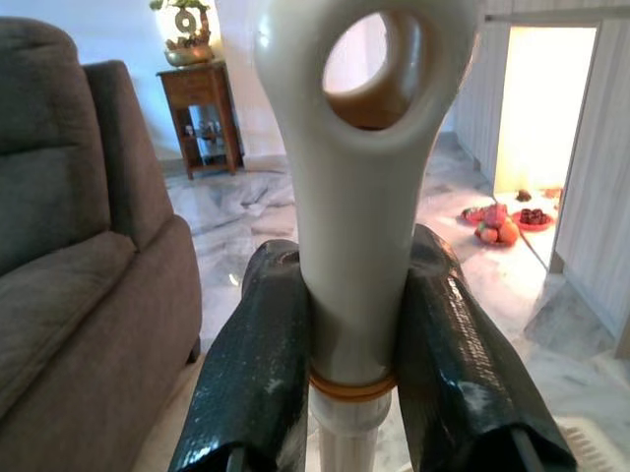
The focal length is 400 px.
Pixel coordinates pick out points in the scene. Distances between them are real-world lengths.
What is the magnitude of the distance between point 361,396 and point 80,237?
0.885 meters

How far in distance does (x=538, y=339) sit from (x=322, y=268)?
1272 millimetres

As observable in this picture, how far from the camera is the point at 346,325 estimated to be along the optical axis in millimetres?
78

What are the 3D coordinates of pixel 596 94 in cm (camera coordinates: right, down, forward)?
(74.0, -37.0, 107.6)

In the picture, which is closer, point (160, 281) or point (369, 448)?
point (369, 448)

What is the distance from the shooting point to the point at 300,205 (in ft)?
0.235

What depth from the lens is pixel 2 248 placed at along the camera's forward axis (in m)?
0.781

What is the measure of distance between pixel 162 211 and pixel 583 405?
1098mm

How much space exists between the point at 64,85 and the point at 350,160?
93.4 cm

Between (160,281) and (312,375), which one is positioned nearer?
(312,375)

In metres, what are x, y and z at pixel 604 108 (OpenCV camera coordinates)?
(0.735, -0.321, 1.037)

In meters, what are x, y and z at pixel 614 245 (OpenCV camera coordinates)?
(0.752, 0.031, 1.022)

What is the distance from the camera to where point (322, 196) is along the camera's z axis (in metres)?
0.065

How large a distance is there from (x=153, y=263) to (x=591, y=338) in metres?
1.178

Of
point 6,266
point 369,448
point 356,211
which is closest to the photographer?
point 356,211

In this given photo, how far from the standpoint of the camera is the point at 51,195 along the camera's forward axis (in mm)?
796

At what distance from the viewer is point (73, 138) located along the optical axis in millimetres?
802

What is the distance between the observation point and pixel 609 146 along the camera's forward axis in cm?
102.4

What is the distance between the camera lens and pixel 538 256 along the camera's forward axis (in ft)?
4.835

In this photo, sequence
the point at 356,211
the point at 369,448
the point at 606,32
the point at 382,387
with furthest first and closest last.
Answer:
the point at 606,32 > the point at 369,448 > the point at 382,387 > the point at 356,211

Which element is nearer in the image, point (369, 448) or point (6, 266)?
point (369, 448)

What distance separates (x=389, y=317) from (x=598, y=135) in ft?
4.154

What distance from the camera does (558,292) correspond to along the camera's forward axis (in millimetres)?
1307
